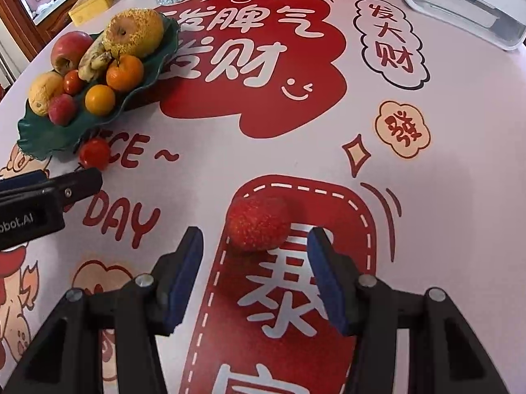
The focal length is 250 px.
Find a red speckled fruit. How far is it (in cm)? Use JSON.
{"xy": [257, 220], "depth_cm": 11.8}
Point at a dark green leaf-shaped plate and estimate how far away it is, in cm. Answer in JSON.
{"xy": [42, 138], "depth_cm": 20.2}
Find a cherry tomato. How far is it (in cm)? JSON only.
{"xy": [94, 152], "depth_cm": 16.8}
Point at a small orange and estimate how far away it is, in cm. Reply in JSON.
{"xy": [101, 97], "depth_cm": 18.9}
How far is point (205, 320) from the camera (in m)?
0.122
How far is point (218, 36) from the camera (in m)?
0.258
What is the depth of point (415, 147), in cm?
15.9
